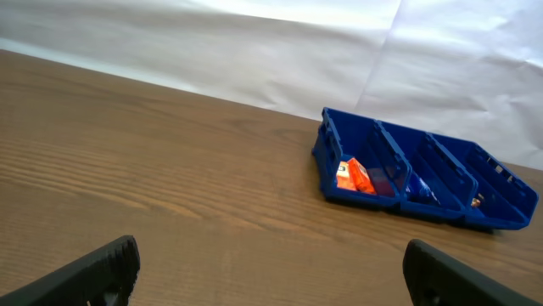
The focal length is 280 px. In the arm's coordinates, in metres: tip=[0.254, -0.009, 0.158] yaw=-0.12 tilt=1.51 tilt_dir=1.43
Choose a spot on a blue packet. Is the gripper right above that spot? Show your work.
Blue packet: at (422, 195)
Where the gripper would land: below the image
Offset right in the image ≈ 0.242 m
Offset up in the image ≈ 0.257 m
Image right, in the arm's axes = (cos(yaw), sin(yaw)) = (cos(-0.12), sin(-0.12)) = (0.993, -0.120)
Image up, in the arm's axes = (-sin(yaw), cos(yaw)) = (0.120, 0.993)
Move = offset right × image right + offset up × image up = 0.242 × (0.993, -0.120) + 0.257 × (0.120, 0.993) = (0.271, 0.226) m
Target = tip + move = (0.254, -0.009) + (0.271, 0.226) = (0.525, 0.217) m
Distance to move = √(0.271² + 0.226²) = 0.353 m
Lined up (within 0.02 m)? 0.353 ≥ 0.02, so no
